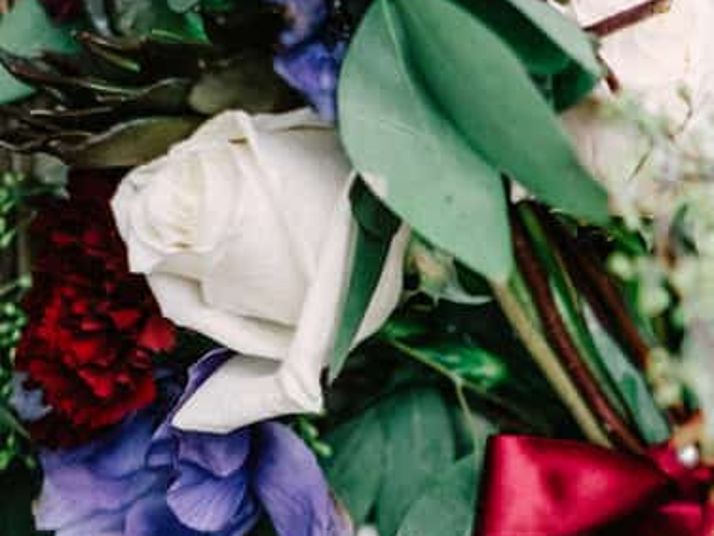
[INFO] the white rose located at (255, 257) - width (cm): 6.5
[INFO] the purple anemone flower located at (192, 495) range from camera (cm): 62.4
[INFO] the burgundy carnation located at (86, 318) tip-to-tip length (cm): 5.8
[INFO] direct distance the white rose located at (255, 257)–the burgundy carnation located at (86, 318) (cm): 4.9
